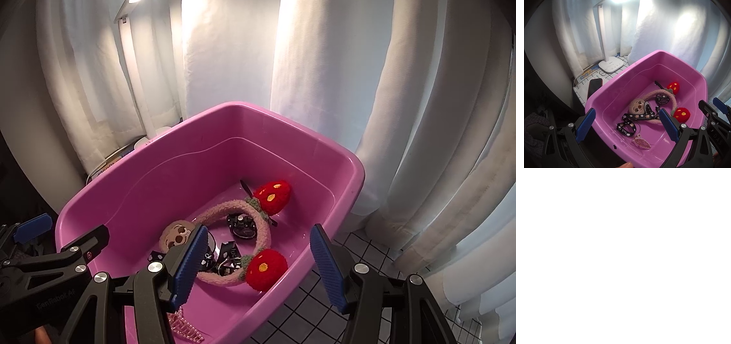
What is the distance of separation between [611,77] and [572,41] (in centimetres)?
33.0

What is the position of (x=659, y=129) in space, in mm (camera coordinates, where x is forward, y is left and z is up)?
(275, -133, -177)

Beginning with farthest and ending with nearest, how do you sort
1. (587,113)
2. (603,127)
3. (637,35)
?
(637,35), (603,127), (587,113)

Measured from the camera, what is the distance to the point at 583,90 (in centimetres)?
39.8

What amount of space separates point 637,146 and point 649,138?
5.5cm

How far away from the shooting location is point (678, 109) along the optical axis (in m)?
0.232

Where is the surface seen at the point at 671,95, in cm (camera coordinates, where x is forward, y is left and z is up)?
(28.5, -17.9, -3.7)

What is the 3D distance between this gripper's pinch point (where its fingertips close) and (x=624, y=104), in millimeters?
175

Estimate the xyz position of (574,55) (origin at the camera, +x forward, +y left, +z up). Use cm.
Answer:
(34.8, 29.6, 17.5)

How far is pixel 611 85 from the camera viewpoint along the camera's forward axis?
0.181m

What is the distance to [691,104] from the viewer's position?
0.748ft

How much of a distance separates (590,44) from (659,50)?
373mm

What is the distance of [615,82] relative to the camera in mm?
189

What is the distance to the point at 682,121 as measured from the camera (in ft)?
0.636

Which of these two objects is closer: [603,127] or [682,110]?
[603,127]

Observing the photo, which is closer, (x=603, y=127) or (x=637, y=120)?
(x=603, y=127)

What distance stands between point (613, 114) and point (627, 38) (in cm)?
44.6

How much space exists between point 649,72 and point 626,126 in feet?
0.786

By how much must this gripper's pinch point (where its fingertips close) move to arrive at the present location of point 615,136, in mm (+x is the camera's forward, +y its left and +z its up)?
(9, 25, -70)

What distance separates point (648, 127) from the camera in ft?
0.933

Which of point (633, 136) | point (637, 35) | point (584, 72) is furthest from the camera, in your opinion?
point (584, 72)

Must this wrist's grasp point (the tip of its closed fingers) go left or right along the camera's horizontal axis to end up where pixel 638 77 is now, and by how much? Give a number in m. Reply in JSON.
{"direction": "right", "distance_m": 0.037}

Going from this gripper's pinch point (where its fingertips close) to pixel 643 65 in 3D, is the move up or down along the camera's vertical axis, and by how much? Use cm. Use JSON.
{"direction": "up", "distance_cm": 10.4}

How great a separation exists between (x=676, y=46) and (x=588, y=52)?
0.491m

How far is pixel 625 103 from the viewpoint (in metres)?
0.302

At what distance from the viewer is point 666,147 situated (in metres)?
0.224

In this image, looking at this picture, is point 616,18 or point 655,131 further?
point 616,18
